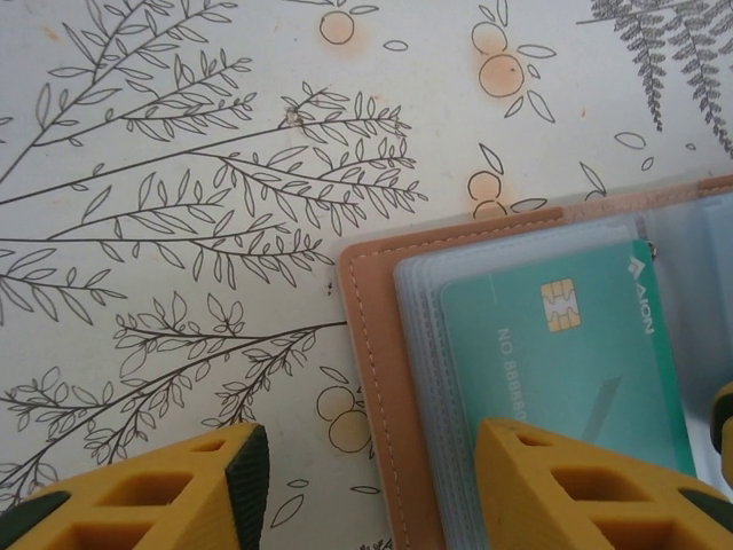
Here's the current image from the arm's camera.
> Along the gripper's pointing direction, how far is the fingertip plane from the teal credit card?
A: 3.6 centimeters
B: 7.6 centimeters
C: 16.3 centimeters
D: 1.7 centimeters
D
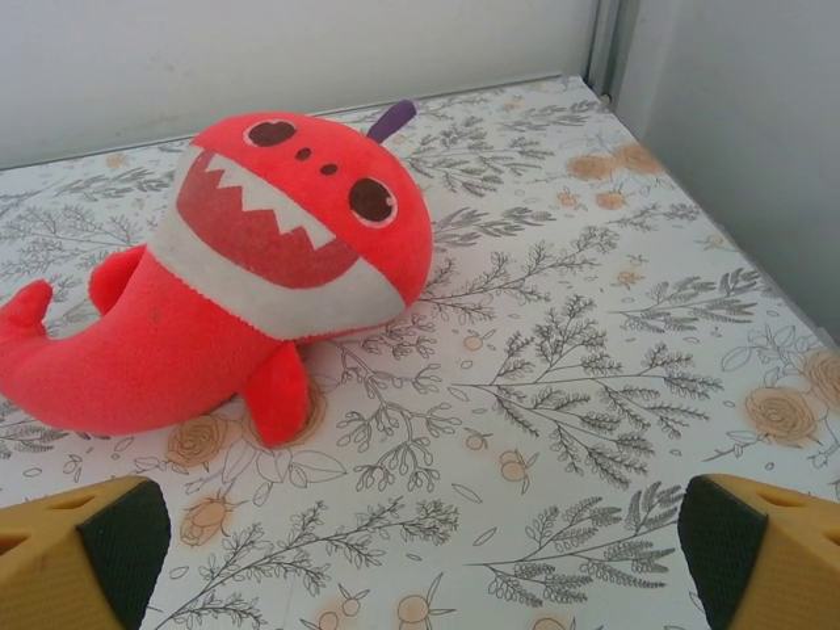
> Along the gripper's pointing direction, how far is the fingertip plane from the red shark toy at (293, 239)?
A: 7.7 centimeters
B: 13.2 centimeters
B
